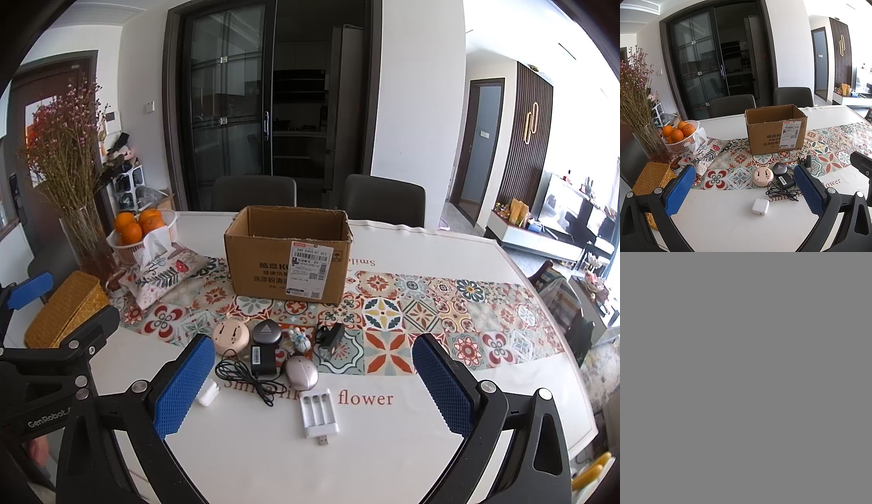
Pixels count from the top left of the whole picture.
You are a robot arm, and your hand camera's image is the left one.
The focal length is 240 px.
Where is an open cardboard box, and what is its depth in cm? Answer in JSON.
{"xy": [289, 254], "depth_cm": 44.0}
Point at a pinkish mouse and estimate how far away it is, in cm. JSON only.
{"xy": [301, 373], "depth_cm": 34.8}
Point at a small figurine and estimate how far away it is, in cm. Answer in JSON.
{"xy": [299, 340], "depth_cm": 40.2}
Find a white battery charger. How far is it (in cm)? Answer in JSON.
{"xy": [320, 414], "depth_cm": 31.3}
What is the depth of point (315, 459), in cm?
25.5
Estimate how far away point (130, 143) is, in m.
1.423
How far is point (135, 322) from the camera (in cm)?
42.3
